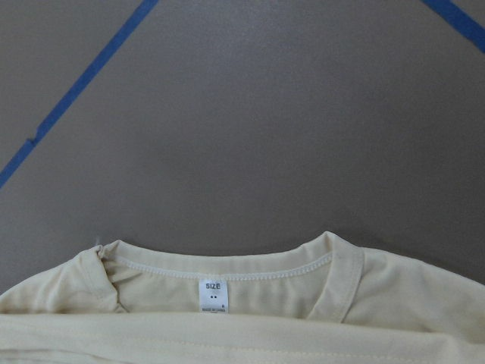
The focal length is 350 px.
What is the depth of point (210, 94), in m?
0.242
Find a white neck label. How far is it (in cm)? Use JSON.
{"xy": [213, 291], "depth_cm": 23.6}
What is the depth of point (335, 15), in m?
0.220
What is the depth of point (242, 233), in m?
0.233
